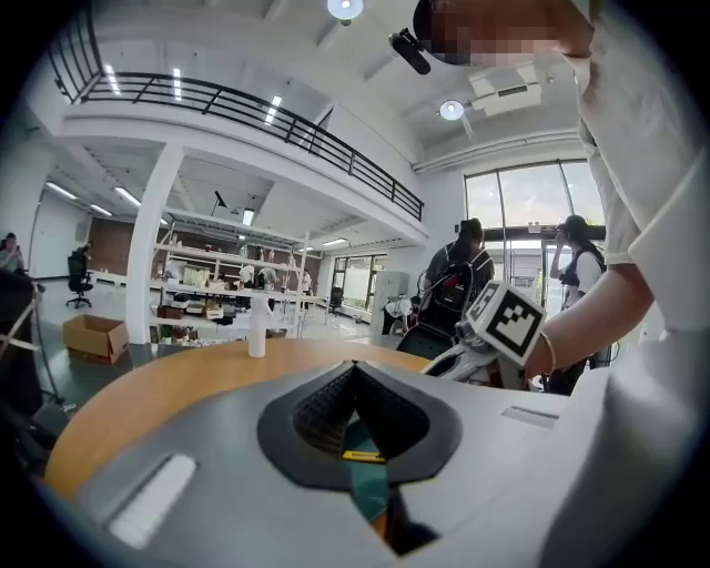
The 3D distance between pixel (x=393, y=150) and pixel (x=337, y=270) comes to 4.51 metres.
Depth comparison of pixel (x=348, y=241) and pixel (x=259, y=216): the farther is pixel (x=348, y=241).
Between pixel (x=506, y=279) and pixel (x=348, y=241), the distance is 4.25 metres.
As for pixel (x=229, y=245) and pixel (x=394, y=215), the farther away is pixel (x=229, y=245).
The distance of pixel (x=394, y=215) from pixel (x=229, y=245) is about 5.71 metres.
